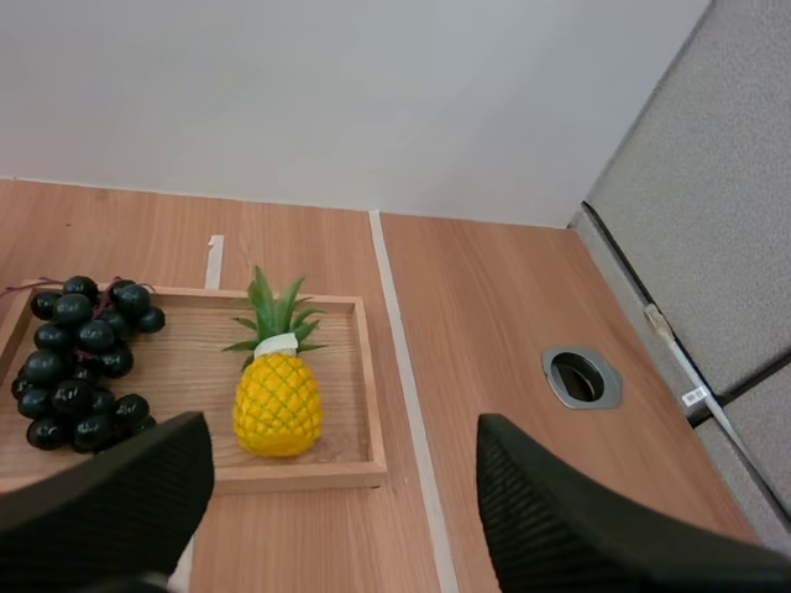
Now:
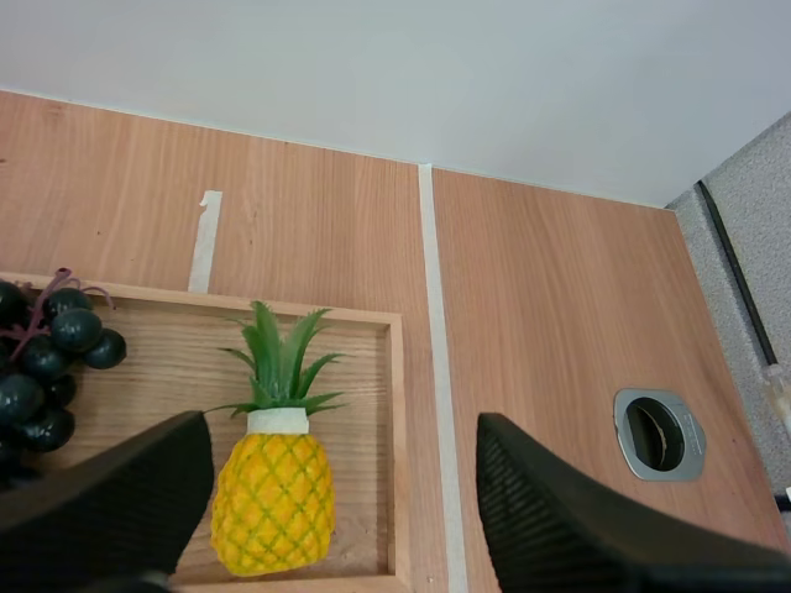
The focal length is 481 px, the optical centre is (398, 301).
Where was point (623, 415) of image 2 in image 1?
[550, 365]
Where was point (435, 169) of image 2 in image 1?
[382, 213]
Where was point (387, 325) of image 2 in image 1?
[352, 304]
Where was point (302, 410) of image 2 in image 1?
[292, 335]
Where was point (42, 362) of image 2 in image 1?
[111, 321]
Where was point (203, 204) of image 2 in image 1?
[210, 243]
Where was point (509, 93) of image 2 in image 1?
[423, 148]
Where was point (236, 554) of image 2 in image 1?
[253, 423]
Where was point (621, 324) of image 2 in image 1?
[540, 305]
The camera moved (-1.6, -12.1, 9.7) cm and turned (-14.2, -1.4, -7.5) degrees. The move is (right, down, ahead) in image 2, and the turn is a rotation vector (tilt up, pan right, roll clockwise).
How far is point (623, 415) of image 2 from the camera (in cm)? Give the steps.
In image 1: (550, 365)
Lens distortion: small
With the camera's turn undone = (550, 365) rotated by (14.2, 1.4, 7.5) degrees = (560, 266)
Shift in y = 266 - 415 = -149 px
Pixels from centre = 266 - 301 = -35 px
Depth = (focal length * move down - pixels from centre * move ahead) / shift = (481 * (-12.1) - (-35) * 9.7) / (-149) = (-5820.1 - (-339.5)) / (-149) = -5480.6 / (-149) = 36.8 cm
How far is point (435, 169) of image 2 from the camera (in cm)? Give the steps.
In image 1: (382, 213)
Lens distortion: small
With the camera's turn undone = (382, 213) rotated by (14.2, 1.4, 7.5) degrees = (414, 81)
Shift in y = 81 - 169 = -88 px
Pixels from centre = 81 - 301 = -220 px
Depth = (focal length * move down - pixels from centre * move ahead) / shift = (481 * (-12.1) - (-220) * 9.7) / (-88) = (-5820.1 - (-2134)) / (-88) = -3686.1 / (-88) = 41.9 cm
